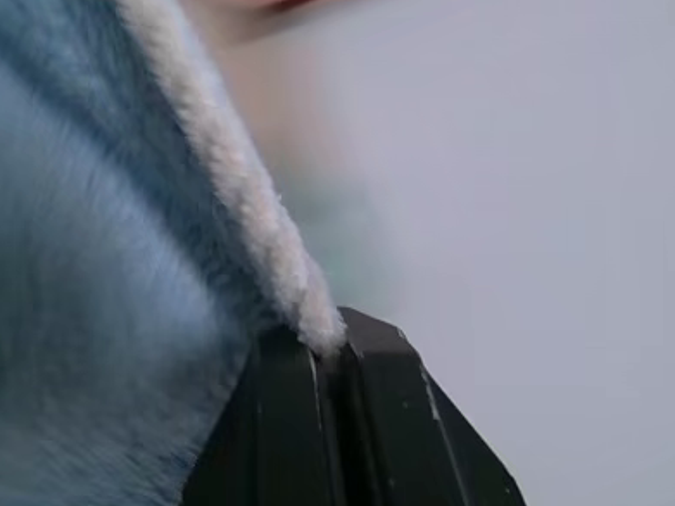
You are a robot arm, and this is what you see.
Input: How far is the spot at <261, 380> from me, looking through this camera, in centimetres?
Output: Roughly 7.1 centimetres.
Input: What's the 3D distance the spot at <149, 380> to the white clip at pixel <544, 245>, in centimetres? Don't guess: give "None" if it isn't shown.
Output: None
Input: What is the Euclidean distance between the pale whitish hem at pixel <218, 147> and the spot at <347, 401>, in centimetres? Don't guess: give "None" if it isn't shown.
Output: Roughly 3.2 centimetres.
